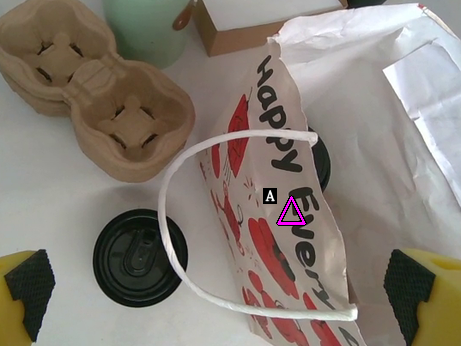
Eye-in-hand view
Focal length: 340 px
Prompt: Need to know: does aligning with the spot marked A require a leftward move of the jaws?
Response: No

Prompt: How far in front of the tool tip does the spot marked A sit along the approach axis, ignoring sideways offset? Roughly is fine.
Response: 7 centimeters

